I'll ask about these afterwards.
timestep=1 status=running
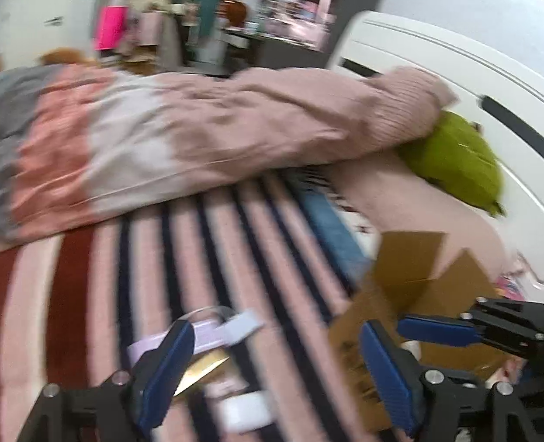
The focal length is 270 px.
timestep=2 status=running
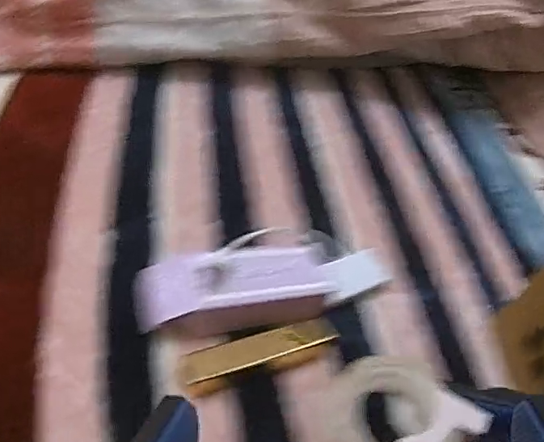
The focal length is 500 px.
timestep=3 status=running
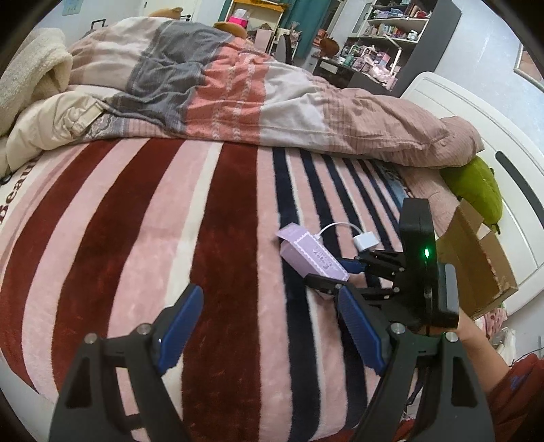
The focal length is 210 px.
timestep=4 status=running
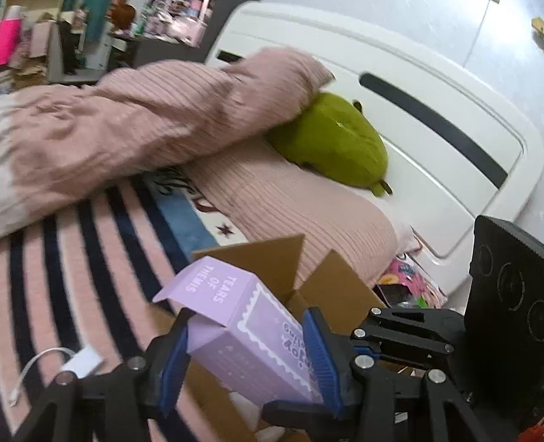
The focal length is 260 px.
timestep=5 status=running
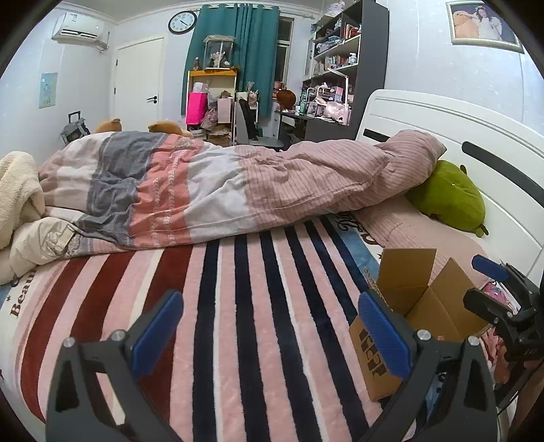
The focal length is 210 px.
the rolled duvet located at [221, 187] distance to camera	50.9 cm
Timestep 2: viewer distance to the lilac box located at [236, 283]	27.2 cm
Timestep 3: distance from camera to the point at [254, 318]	19.9 cm
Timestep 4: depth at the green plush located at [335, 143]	59.1 cm
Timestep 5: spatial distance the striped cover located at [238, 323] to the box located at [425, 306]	34.2 cm
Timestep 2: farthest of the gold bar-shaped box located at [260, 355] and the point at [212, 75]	The point at [212, 75]
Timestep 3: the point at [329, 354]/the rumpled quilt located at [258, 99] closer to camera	The point at [329, 354]
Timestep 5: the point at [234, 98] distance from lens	223.5 cm
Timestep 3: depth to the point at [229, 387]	14.7 cm
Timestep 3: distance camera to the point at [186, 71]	32.4 cm
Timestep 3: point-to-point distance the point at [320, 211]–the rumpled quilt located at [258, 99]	27.3 cm
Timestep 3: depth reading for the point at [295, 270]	25.6 cm
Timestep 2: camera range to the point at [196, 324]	26.7 cm
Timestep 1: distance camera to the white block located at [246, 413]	22.9 cm
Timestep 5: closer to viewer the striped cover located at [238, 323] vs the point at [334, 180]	The striped cover located at [238, 323]
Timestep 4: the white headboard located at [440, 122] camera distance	56.6 cm
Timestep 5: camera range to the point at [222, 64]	191.5 cm
